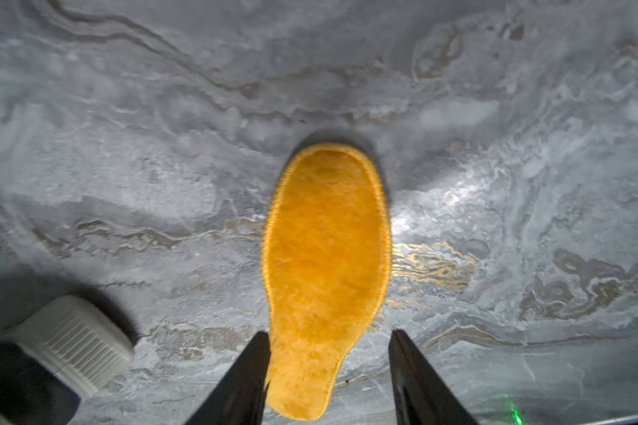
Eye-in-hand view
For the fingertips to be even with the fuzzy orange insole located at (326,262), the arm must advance 5.1 cm.
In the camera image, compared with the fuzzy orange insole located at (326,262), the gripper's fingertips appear lower.
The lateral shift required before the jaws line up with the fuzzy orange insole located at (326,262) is 0.4 cm to the left.
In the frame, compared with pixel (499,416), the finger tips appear higher.
